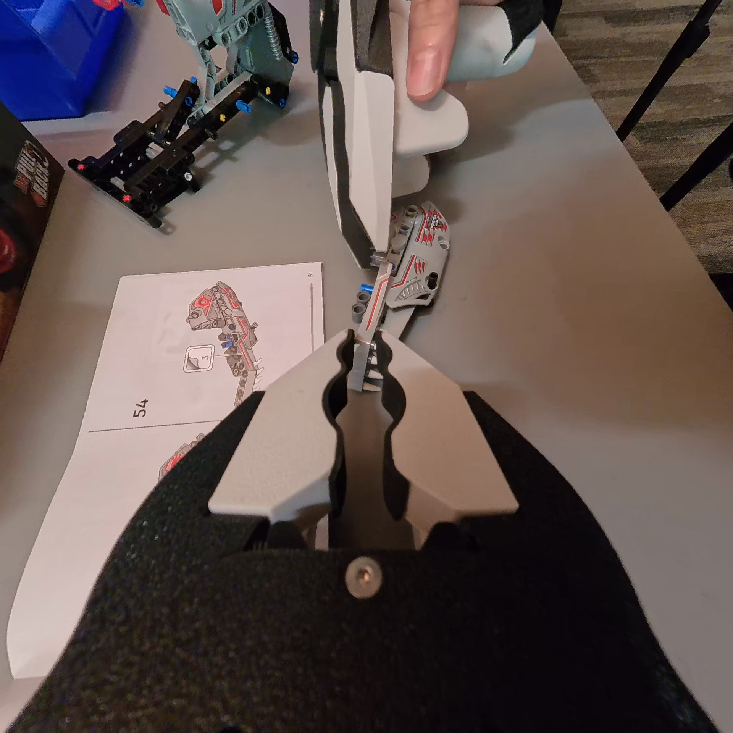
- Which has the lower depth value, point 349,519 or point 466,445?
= point 466,445
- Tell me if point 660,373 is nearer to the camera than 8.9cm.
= no
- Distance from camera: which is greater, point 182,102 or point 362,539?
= point 182,102
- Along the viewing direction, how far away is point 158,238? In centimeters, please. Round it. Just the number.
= 21
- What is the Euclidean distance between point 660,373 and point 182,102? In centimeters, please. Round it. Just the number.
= 34
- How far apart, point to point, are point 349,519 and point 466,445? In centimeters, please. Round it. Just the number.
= 9
